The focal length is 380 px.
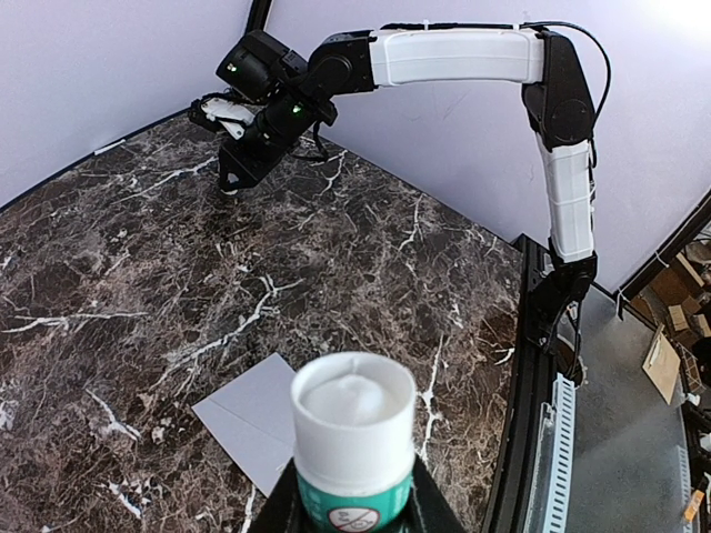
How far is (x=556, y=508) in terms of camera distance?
35.3cm

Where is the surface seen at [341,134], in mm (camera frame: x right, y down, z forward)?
(-10, -293, 804)

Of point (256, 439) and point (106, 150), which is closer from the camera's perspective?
point (256, 439)

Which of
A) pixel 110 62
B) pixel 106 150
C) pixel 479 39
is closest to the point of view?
pixel 479 39

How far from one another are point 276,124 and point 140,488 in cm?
39.0

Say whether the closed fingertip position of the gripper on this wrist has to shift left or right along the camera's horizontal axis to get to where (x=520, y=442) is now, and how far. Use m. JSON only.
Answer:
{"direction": "right", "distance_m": 0.215}

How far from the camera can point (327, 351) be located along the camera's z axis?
1.367ft

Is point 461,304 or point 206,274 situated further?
point 461,304

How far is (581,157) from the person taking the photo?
371 mm

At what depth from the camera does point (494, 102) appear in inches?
24.94

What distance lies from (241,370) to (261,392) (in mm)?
32

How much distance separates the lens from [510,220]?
0.755m

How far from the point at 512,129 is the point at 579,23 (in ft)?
0.812

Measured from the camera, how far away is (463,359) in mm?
474

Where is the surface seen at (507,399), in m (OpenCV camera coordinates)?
(0.211, 0.171, 0.450)

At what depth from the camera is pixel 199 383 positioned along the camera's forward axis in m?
0.339

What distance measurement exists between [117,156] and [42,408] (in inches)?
15.89

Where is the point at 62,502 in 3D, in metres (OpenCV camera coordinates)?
(-0.237, 0.196, 0.215)

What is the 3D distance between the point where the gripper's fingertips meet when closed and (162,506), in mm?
266

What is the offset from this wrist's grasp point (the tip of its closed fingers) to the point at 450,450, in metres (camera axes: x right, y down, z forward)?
(0.112, 0.146, 0.285)

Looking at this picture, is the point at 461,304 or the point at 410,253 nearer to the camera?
the point at 461,304

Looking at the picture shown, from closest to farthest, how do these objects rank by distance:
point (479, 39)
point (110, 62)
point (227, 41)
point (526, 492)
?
point (479, 39) < point (526, 492) < point (110, 62) < point (227, 41)

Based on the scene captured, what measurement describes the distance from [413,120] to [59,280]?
26.37 inches

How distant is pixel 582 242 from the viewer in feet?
1.511

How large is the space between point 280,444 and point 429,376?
7.85 inches

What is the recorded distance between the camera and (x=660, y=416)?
1.726 ft

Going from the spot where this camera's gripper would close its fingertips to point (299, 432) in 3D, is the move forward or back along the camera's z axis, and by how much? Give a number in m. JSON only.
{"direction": "back", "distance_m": 0.033}
